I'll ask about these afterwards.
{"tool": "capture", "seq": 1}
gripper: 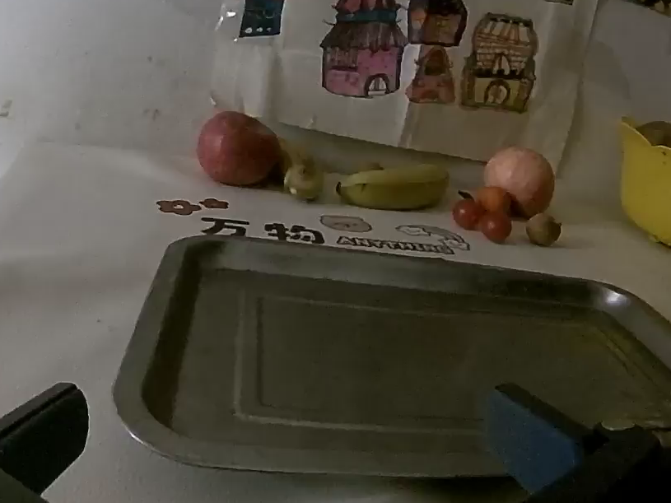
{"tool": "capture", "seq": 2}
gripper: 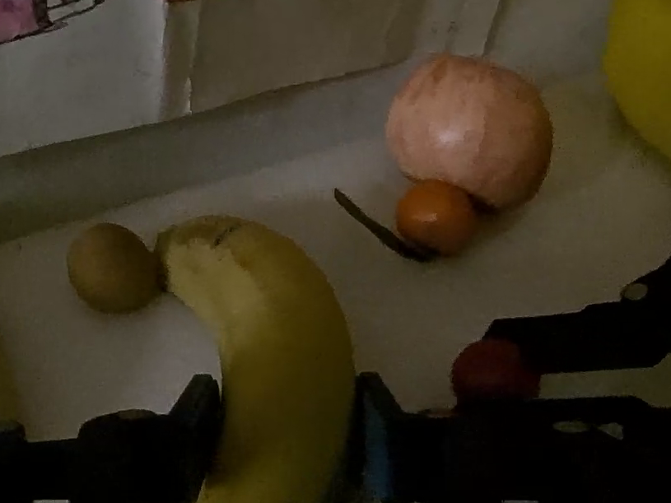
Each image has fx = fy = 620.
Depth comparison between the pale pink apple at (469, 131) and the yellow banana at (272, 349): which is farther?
I'd go with the pale pink apple.

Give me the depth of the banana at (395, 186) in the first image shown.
It's 50.5 cm away.

